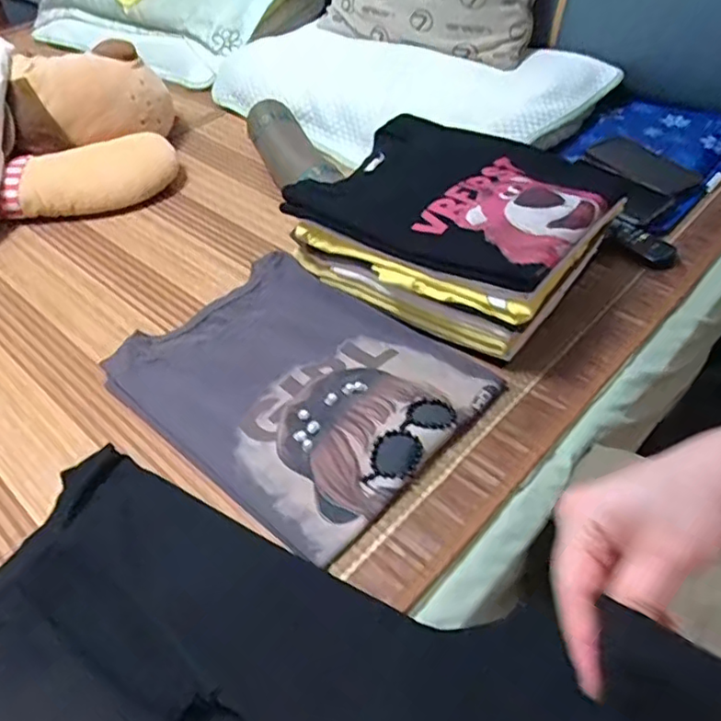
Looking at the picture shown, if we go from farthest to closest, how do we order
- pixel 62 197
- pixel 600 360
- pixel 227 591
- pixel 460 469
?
pixel 62 197 → pixel 600 360 → pixel 460 469 → pixel 227 591

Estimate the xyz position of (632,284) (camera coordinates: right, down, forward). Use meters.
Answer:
(0.353, -0.098, 0.790)

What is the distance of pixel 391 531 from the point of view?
0.545 meters

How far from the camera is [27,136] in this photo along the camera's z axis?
1.001 meters

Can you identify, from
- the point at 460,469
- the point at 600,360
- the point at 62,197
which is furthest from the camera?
the point at 62,197

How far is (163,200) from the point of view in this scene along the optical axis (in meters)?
1.019

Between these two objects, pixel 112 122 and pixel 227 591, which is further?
pixel 112 122

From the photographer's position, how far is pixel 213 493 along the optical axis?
57.9cm

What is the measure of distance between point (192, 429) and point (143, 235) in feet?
1.417

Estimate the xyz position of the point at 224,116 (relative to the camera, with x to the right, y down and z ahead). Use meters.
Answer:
(-0.270, -0.486, 1.211)

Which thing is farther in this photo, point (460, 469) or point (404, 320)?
point (404, 320)

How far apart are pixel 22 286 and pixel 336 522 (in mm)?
605

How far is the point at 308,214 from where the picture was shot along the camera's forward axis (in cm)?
73.6

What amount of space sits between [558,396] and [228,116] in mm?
903

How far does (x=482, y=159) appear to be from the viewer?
76.9 centimetres

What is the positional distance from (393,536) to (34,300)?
60.9 centimetres

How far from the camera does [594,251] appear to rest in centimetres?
81.0

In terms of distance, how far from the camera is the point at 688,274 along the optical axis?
839mm

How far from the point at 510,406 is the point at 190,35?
3.794 feet

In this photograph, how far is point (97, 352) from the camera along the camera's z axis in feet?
2.428

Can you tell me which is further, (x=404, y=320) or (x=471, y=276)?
(x=404, y=320)

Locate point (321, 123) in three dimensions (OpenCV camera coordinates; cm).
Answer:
(-7.1, -43.3, 111.2)

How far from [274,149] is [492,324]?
56.1cm
